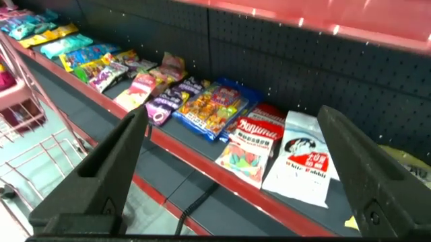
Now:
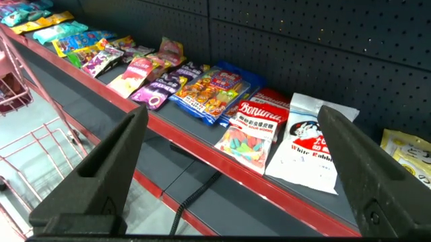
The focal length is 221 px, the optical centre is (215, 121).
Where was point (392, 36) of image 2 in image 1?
[377, 62]
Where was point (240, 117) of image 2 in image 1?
[239, 133]
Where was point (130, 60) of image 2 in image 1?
[134, 75]
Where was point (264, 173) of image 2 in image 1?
[261, 187]
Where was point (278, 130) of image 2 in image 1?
[274, 146]
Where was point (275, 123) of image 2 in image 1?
[271, 140]
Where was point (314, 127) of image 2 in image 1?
[307, 144]
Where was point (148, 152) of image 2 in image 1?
[151, 160]
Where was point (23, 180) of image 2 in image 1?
[32, 188]
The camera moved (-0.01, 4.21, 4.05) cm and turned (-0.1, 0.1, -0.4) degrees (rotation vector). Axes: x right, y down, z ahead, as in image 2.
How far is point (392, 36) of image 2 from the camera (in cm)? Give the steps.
In image 1: (377, 62)
Lens distortion: small
Without the rotation = (377, 62) rotated by (0.1, -0.1, 0.4) degrees = (377, 63)
Parallax in y = 63 - 36 = 27 px
Pixels from centre = 63 - 121 = -58 px
Depth = (focal length * move down - pixels from centre * move ahead) / parallax = (221 * 4.21 - (-58) * 4.05) / 27 = (930.41 - (-234.9)) / 27 = 1165.31 / 27 = 43.2 cm
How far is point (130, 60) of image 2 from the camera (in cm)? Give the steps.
In image 1: (134, 75)
Lens distortion: small
Without the rotation = (134, 75) rotated by (0.1, -0.1, 0.4) degrees = (134, 74)
Parallax in y = 74 - 60 = 14 px
Pixels from centre = 74 - 121 = -47 px
Depth = (focal length * move down - pixels from centre * move ahead) / parallax = (221 * 4.21 - (-47) * 4.05) / 14 = (930.41 - (-190.35)) / 14 = 1120.76 / 14 = 80.1 cm
